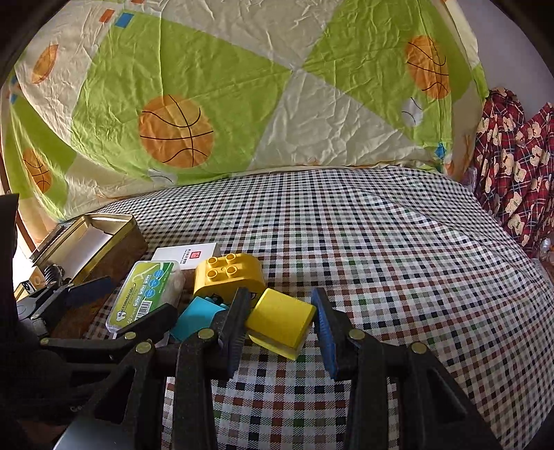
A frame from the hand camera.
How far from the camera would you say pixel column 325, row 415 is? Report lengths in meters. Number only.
0.098
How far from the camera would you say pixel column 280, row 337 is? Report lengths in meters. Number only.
0.088
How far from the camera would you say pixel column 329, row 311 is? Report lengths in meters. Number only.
0.091
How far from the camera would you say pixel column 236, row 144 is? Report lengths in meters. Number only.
0.360
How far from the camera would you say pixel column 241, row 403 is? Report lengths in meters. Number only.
0.109
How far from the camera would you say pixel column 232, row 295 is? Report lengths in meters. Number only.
0.162
